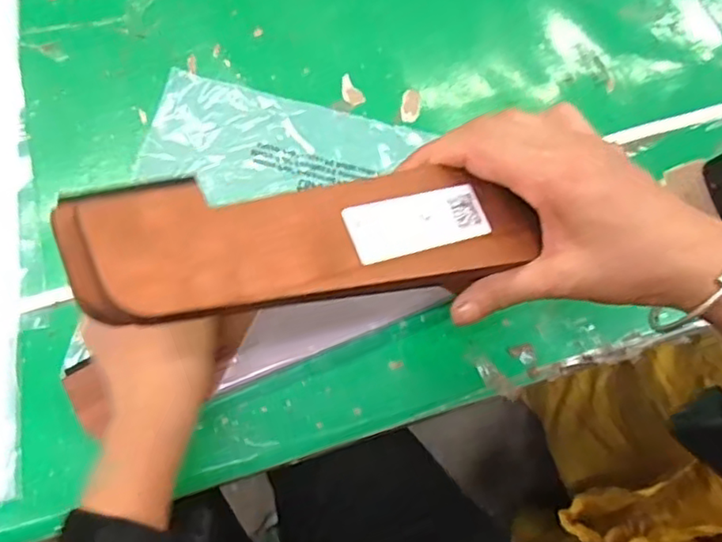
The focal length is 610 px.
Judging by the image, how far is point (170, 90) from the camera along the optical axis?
0.471 m

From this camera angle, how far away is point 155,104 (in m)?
0.466

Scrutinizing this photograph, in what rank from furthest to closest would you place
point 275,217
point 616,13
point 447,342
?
point 616,13
point 447,342
point 275,217

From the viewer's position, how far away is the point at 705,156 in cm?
51.5

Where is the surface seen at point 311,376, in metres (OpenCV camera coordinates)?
(-0.036, 0.074, 0.417)

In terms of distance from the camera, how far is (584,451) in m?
0.904

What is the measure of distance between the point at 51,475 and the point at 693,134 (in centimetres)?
53.3

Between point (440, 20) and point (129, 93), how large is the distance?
9.96 inches

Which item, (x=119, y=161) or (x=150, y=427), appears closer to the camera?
(x=150, y=427)

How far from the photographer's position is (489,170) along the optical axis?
321mm

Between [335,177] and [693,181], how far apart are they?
270 millimetres

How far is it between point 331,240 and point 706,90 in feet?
1.329

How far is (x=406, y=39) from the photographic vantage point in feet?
1.704

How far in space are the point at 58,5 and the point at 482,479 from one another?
0.932 metres

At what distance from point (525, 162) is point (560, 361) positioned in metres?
0.185

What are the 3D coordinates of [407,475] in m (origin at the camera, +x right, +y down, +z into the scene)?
(0.040, 0.186, 0.542)

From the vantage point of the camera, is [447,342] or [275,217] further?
[447,342]

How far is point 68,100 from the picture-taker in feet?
1.504

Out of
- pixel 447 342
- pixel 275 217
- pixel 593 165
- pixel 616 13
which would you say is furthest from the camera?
pixel 616 13

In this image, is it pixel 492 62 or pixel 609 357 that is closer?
pixel 609 357

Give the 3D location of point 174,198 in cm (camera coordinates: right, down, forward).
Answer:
(-7.9, -3.0, 25.6)

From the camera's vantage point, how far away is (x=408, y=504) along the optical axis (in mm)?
522

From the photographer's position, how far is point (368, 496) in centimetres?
52.5
